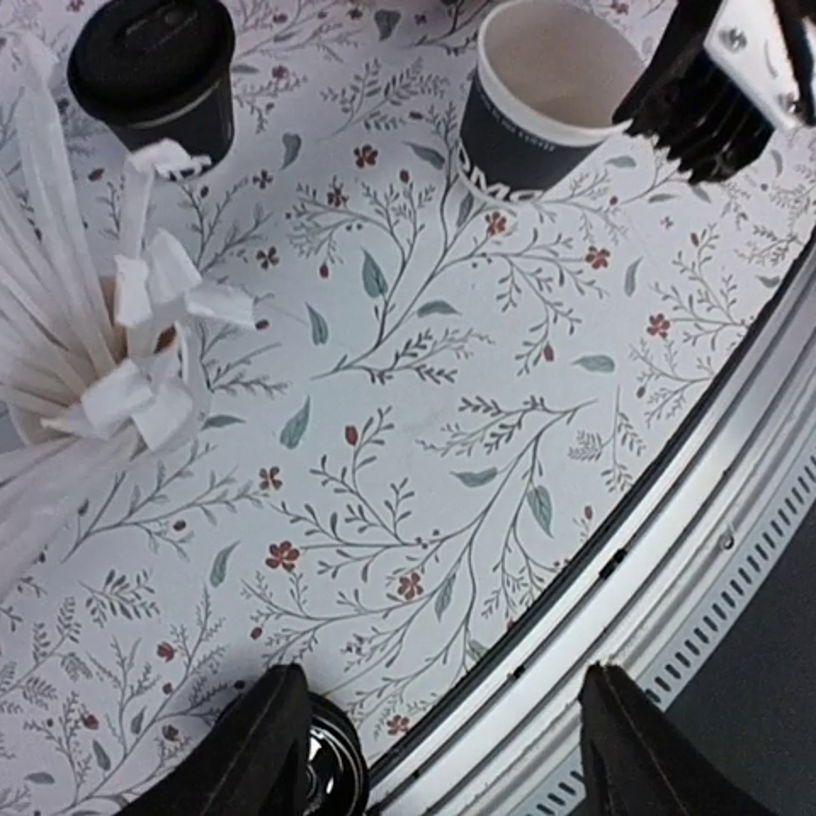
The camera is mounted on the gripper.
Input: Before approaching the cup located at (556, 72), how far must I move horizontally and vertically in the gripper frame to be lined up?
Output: right 63 millimeters, then up 131 millimeters
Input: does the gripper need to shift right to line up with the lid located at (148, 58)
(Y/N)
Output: N
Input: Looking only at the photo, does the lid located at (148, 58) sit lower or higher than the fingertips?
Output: higher
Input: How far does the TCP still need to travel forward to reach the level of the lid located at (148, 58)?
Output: 201 millimeters
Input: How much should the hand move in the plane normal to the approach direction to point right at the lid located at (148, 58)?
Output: left 140 millimeters, then up 139 millimeters
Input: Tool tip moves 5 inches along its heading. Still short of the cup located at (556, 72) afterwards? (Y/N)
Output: Y
